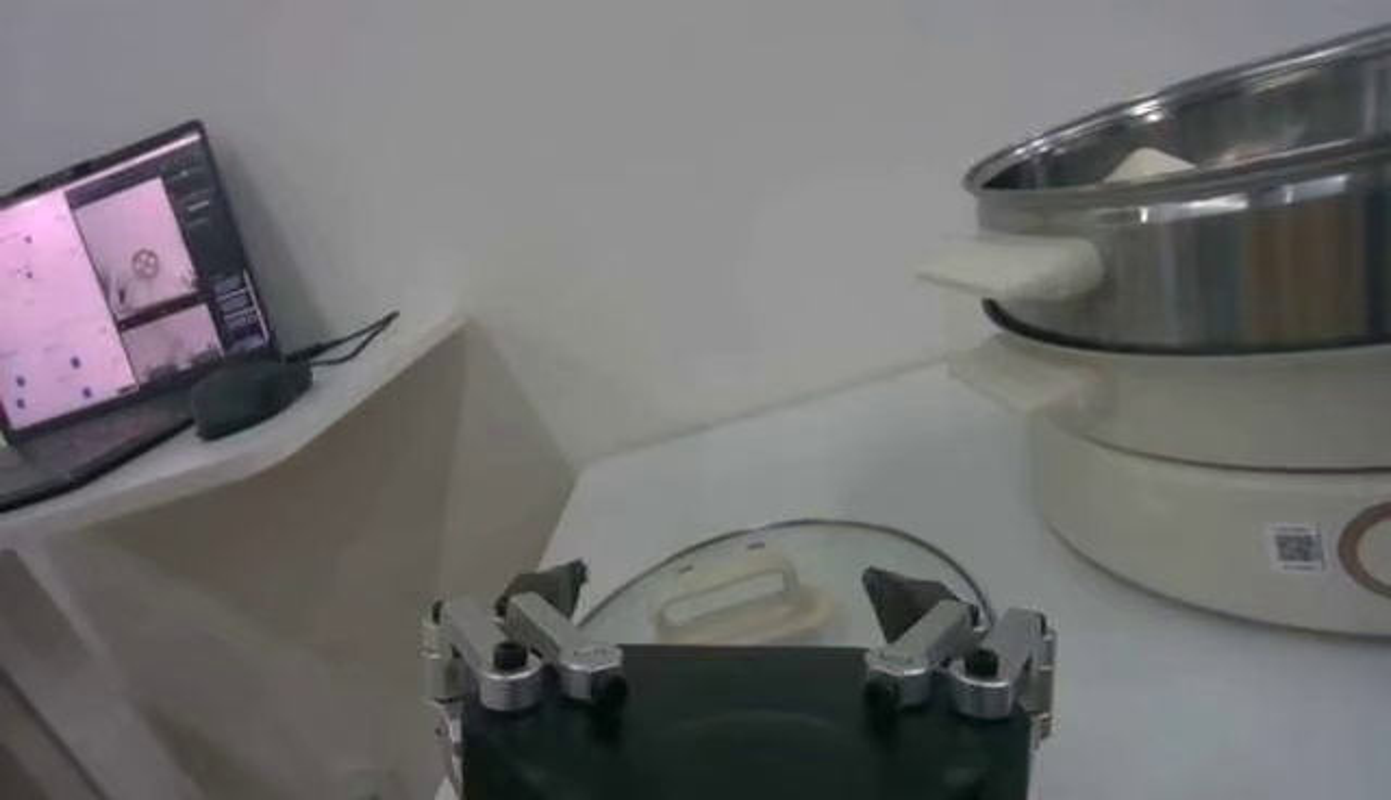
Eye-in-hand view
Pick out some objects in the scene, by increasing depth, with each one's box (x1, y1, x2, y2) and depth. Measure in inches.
- stainless steel steamer pot: [924, 26, 1391, 354], 10.3 in
- white electric cooker: [924, 26, 1391, 635], 11.3 in
- glass pot lid: [580, 520, 991, 648], 15.6 in
- black computer mouse: [191, 361, 313, 441], 20.7 in
- laptop: [0, 122, 276, 511], 29.1 in

